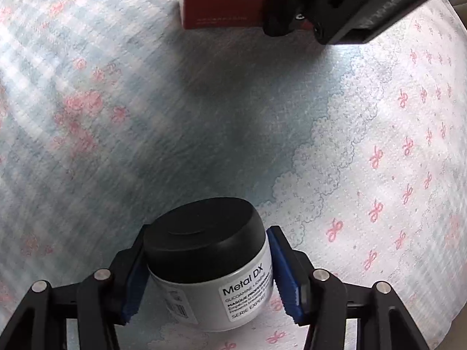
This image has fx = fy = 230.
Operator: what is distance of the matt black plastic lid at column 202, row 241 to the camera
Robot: 3.1 in.
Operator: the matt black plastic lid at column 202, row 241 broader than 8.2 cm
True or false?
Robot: False.
